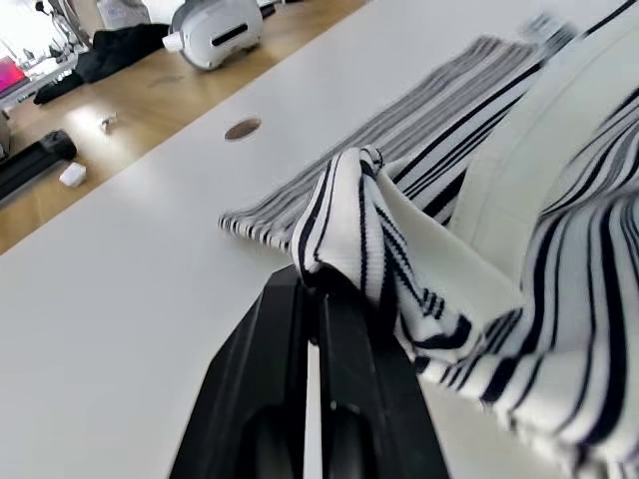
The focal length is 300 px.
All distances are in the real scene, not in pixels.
How far is the point at (541,170) to the point at (257,83)? No need to be exact. Tell me briefly. 0.44 metres
Can the camera see the pinched fabric right now? (yes/no) Yes
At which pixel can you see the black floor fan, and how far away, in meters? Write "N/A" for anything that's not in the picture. N/A
